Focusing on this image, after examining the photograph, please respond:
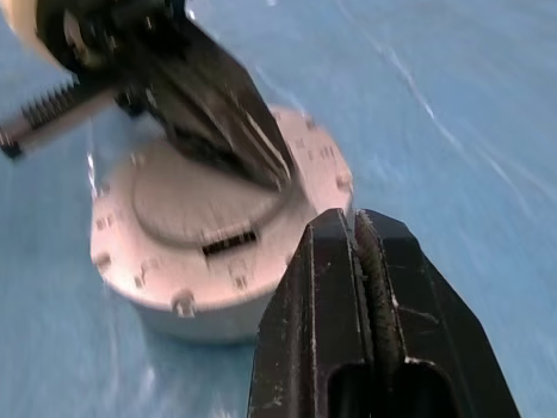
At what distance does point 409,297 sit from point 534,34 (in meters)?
0.25

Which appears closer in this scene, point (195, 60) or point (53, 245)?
point (195, 60)

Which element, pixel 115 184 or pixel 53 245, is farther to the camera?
pixel 53 245

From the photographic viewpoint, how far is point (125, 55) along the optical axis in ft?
0.50

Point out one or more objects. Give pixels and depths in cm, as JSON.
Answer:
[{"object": "motor housing", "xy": [199, 309], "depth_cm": 13.8}]

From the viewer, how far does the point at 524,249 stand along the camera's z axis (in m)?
0.17

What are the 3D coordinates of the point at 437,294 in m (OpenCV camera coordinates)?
(0.023, 0.012, 0.069)

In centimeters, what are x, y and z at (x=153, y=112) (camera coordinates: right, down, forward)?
(-4.2, -3.3, 15.9)

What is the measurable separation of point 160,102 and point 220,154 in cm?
2.6

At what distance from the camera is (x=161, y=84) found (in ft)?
0.49

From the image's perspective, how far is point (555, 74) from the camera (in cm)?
23.4

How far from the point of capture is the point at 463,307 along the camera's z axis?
68 millimetres

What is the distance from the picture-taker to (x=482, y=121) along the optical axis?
22.3 cm

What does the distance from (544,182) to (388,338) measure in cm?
16.3

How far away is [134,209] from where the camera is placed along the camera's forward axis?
0.16 meters

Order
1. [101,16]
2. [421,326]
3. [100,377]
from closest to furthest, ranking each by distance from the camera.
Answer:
[421,326]
[101,16]
[100,377]

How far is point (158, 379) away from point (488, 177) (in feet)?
0.51

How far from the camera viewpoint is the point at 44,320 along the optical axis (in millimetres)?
192
